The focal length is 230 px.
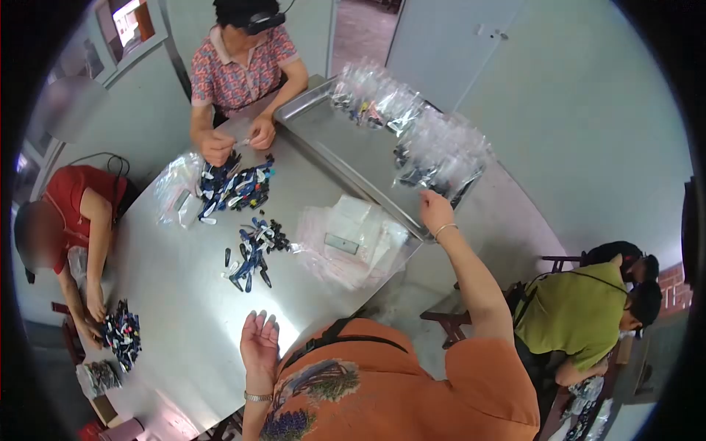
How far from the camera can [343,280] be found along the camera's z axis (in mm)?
491

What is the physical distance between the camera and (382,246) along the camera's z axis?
0.510 metres

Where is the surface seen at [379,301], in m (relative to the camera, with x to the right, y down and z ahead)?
(0.131, 0.392, 1.233)

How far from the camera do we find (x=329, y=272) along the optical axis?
1.628ft

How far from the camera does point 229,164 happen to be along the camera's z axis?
542mm

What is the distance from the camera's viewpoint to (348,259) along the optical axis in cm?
49.5

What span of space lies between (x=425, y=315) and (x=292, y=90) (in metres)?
1.286

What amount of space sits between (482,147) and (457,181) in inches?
6.08

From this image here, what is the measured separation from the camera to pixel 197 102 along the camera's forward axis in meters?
0.502

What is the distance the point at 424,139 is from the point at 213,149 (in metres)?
0.551

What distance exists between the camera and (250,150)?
0.584 m

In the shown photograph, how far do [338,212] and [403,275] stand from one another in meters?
0.921

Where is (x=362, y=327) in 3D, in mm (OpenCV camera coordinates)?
(11, 193, 425)

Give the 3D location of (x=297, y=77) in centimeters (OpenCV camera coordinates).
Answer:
(-19.3, -50.6, 59.4)

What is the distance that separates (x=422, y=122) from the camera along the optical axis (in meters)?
0.595

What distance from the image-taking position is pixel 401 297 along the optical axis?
4.172 feet

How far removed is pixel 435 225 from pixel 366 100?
1.447 feet
